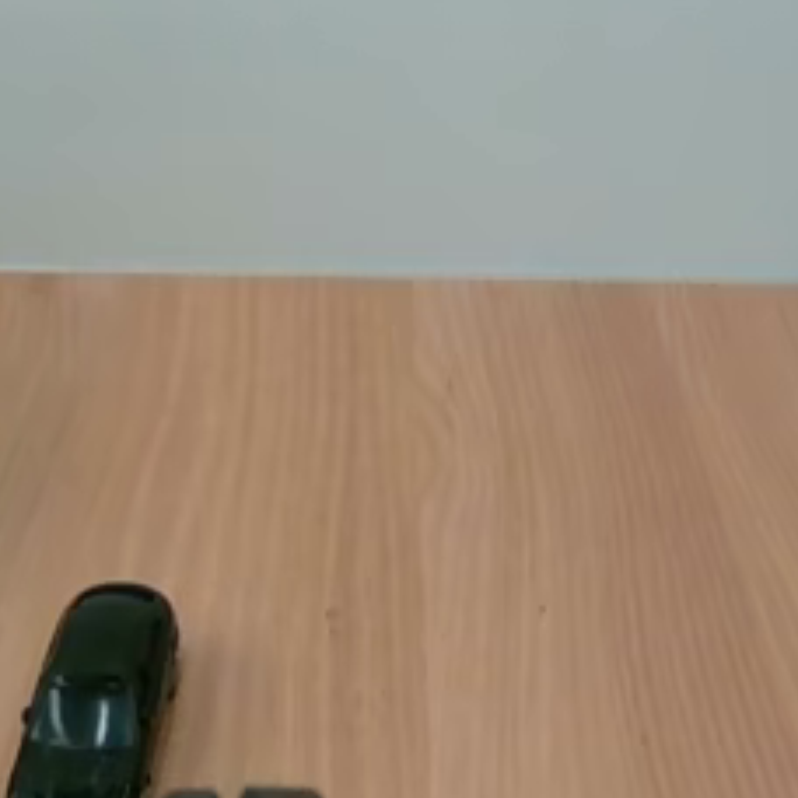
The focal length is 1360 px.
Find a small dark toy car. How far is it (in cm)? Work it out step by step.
Location: (92, 729)
Endpoints: (32, 699), (159, 736)
Apparent size = sqrt((159 - 32)^2 + (736 - 699)^2) = 132 px
Actual size: about 2.8 cm
Distance from the camera = focal length * actual size / apparent size = 1360 * 2.8 / 132 = 28.8 cm
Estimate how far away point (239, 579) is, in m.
0.342
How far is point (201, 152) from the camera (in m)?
0.458
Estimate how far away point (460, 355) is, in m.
0.436
